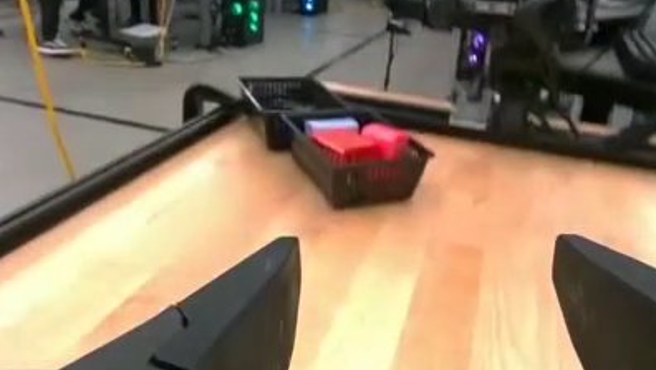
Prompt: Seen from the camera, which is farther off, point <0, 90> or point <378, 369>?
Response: point <0, 90>

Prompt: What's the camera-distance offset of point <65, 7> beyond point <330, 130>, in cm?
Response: 410.8

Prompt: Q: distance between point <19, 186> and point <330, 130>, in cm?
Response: 214.9

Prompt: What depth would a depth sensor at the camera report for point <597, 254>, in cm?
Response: 8.9

